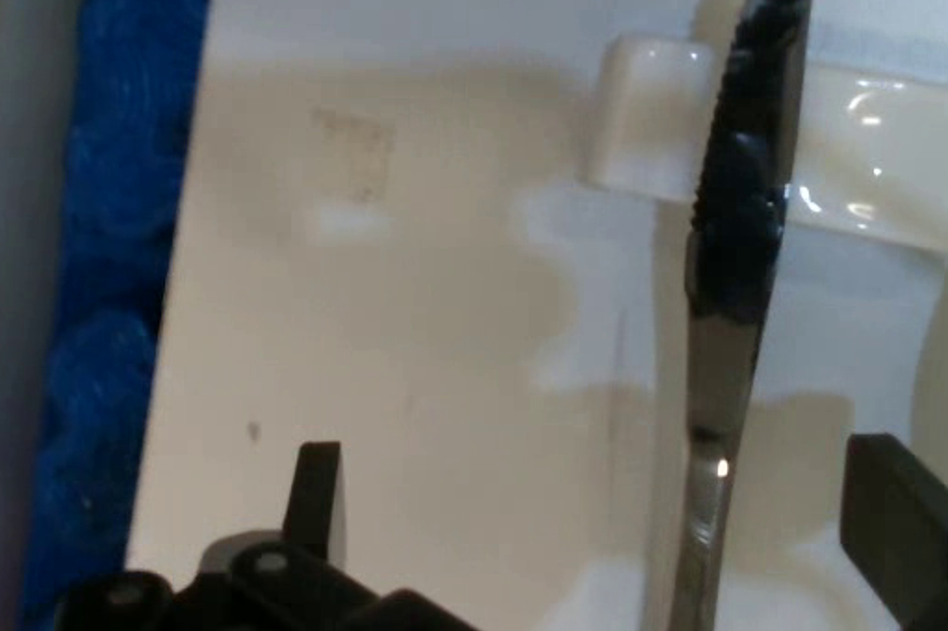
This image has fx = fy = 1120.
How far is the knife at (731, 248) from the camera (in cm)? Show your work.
Physical size: about 1.8 cm
Opposite edges: (687, 241), (778, 257)
Size in pixels = sqrt((778 - 687)^2 + (257 - 241)^2) = 92 px
Depth = focal length * physical size / size in pixels = 1120 * 1.8 / 92 = 21.9 cm
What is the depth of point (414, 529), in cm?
26.9
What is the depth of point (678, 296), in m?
0.247
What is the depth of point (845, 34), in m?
0.232
